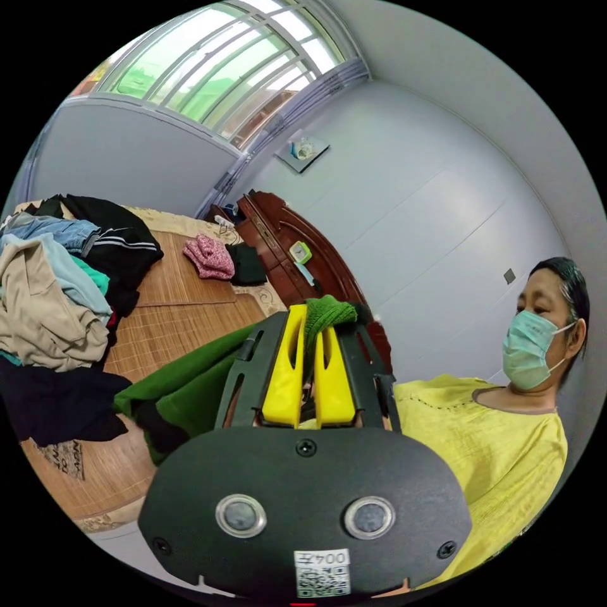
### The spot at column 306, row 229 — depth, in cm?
Around 155.6 centimetres

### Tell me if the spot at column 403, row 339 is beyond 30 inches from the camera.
Yes

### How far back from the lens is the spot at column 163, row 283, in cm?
Around 73.4 centimetres

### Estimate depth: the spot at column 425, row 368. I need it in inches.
Around 46.0 inches

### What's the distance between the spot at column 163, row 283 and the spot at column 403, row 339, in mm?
Around 1623 millimetres

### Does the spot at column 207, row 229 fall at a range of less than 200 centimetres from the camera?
Yes

